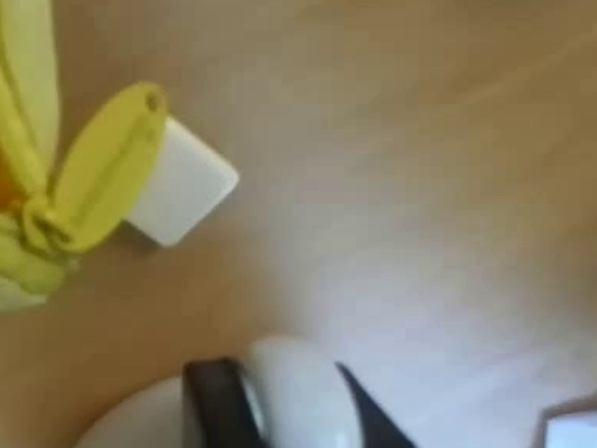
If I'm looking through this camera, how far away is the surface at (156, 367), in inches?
around 9.2 inches
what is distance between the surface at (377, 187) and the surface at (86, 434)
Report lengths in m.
around 0.078 meters
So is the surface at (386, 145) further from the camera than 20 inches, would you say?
no
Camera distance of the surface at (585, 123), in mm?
around 237 millimeters
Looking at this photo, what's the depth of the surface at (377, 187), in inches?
around 9.0 inches
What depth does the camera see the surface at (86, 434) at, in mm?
around 234 millimeters
